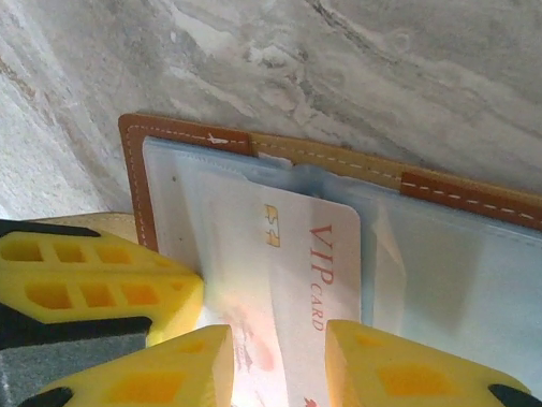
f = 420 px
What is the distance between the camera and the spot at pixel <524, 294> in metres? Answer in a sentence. The spot at pixel <524, 294> sits about 0.078 m away.
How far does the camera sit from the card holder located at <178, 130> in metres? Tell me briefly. 0.128 m.
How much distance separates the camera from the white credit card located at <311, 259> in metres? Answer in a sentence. It's roughly 0.105 m from the lens.
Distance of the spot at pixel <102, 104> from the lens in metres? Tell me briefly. 0.153 m.
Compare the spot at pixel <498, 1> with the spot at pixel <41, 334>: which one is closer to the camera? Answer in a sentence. It's the spot at pixel <498, 1>.
